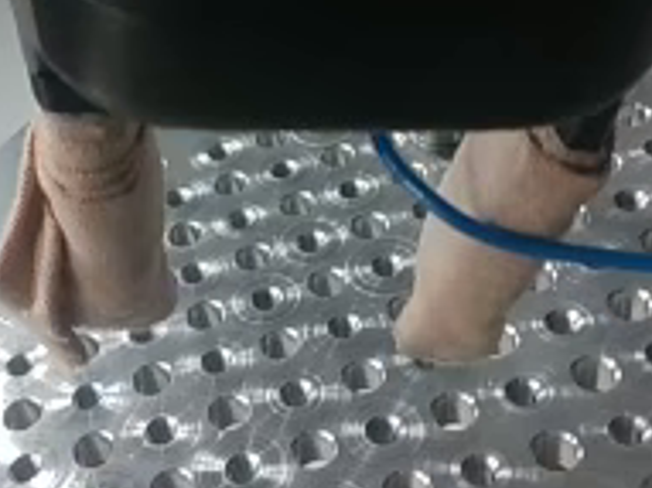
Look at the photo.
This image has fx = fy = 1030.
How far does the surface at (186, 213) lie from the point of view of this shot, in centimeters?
25.7
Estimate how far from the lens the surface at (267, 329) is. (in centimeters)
22.7
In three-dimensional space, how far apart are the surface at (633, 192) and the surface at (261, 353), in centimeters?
9.3
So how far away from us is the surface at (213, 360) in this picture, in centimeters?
22.2
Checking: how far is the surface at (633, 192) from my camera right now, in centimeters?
24.4
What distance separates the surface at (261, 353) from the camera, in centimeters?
22.1
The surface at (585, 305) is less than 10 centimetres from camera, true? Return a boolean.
false
